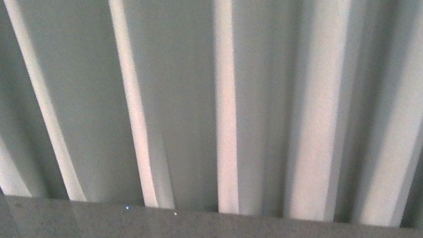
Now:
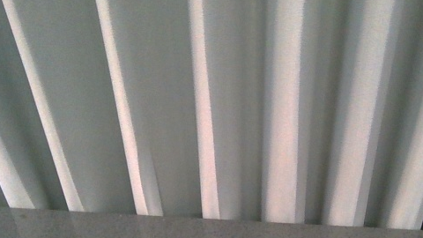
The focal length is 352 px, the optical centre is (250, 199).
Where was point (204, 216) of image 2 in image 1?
[221, 210]
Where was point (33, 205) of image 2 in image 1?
[29, 193]
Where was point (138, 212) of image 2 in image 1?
[147, 204]
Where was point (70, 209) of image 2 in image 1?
[71, 198]
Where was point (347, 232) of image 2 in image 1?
[383, 233]
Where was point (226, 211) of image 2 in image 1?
[247, 205]
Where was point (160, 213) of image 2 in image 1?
[172, 205]
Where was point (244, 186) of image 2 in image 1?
[267, 178]
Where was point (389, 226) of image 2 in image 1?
out of view
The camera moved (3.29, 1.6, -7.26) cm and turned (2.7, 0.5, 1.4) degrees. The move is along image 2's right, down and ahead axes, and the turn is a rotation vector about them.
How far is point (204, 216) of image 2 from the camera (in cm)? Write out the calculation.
In image 1: (221, 210)
Lens distortion: small
Corrected for the turn = (221, 210) rotated by (-2.7, -0.5, -1.4) degrees = (218, 227)
Shift in x = 218 - 204 = 14 px
Pixels from centre = 218 - 250 = -32 px
Depth = (focal length · move right - pixels from centre · move ahead) / shift = (352 · 3.29 - (-32) · (-7.26)) / 14 = (1158.08 - 232.32) / 14 = 925.76 / 14 = 66.1 cm
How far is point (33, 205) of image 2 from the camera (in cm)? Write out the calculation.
In image 1: (29, 193)
Lens distortion: small
Corrected for the turn = (29, 193) rotated by (-2.7, -0.5, -1.4) degrees = (25, 215)
Shift in y = 215 - 205 = 10 px
Pixels from centre = 215 - 199 = 16 px
Depth = (focal length · move down - pixels from centre · move ahead) / shift = (352 · 1.6 - 16 · (-7.26)) / 10 = (563.2 - (-116.16)) / 10 = 679.36 / 10 = 67.9 cm
